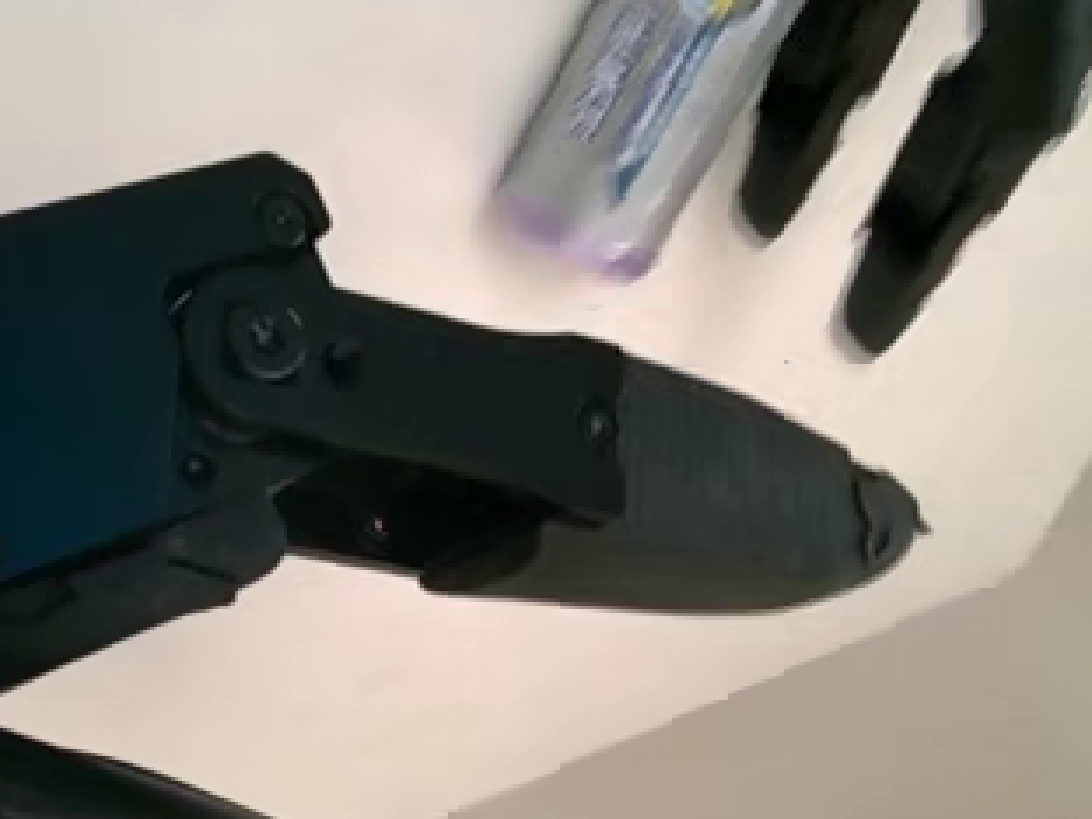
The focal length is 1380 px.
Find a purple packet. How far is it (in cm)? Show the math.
Location: (673, 40)
Edges: (588, 7), (750, 90)
Size in the image = √((750 − 588)² + (90 − 7)²) = 182 px
Real size ≈ 4.8 cm
Depth = focal length × real size / size in the image = 1380 × 4.8 / 182 = 36.4 cm
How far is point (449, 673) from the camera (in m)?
0.585
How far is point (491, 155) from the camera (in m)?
0.400
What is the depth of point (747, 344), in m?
0.531
